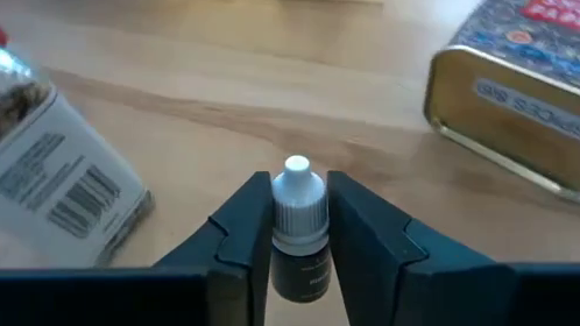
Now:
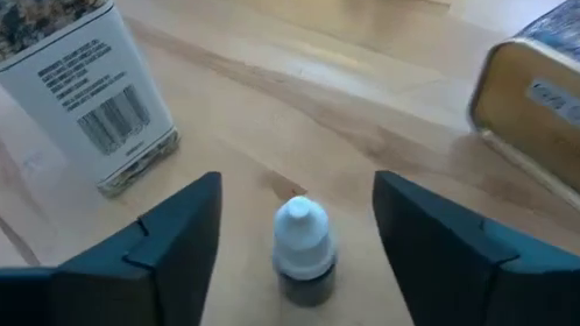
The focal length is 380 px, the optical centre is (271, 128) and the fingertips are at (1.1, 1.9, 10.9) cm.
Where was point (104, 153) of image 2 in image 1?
[80, 237]
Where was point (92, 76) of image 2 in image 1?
[50, 170]
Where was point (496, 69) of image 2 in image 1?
[441, 74]
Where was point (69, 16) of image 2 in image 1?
[13, 119]
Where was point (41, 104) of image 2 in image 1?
[3, 213]
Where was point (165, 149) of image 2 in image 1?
[142, 211]
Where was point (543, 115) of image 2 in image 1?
[491, 108]
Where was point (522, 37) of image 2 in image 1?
[458, 43]
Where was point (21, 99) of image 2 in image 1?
out of view
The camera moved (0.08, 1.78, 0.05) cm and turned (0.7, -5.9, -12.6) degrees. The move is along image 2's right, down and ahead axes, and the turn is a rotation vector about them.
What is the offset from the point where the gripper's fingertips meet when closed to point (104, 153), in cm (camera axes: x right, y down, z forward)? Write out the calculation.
Match in image 1: (80, 237)
Lens distortion: small
Without the rotation = (80, 237) rotated by (-0.7, 5.9, 12.6) degrees = (108, 199)
Shift in y = 199 - 153 = 46 px
Pixels from centre = 199 - 128 = 71 px
Depth = (focal length * move down - pixels from centre * move ahead) / shift = (380 * 1.78 - 71 * 0.05) / 46 = (676.4 - 3.55) / 46 = 672.85 / 46 = 14.6 cm
Right of the camera = (x - centre x) * depth / focal length = (104 - 271) * 14.6 / 380 = -6.4 cm
Down from the camera = (y - centre y) * depth / focal length = (153 - 128) * 14.6 / 380 = 1.0 cm
Offset = (right, down, depth) - fingertips = (-6.4, 1.0, 14.6) - (1.1, 1.9, 10.9) = (-7.5, -0.9, 3.7) cm
Would the fingertips close on that exact spot? no
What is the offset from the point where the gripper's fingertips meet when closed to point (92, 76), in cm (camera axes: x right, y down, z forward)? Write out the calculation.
Match in image 1: (50, 170)
Lens distortion: small
Without the rotation = (50, 170) rotated by (-0.7, 5.9, 12.6) degrees = (95, 130)
Shift in y = 130 - 76 = 54 px
Pixels from centre = 130 - 128 = 2 px
Depth = (focal length * move down - pixels from centre * move ahead) / shift = (380 * 1.78 - 2 * 0.05) / 54 = (676.4 - 0.1) / 54 = 676.3 / 54 = 12.5 cm
Right of the camera = (x - centre x) * depth / focal length = (92 - 271) * 12.5 / 380 = -5.9 cm
Down from the camera = (y - centre y) * depth / focal length = (76 - 128) * 12.5 / 380 = -1.7 cm
Offset = (right, down, depth) - fingertips = (-5.9, -1.7, 12.5) - (1.1, 1.9, 10.9) = (-7.0, -3.6, 1.6) cm
Would the fingertips close on that exact spot? no
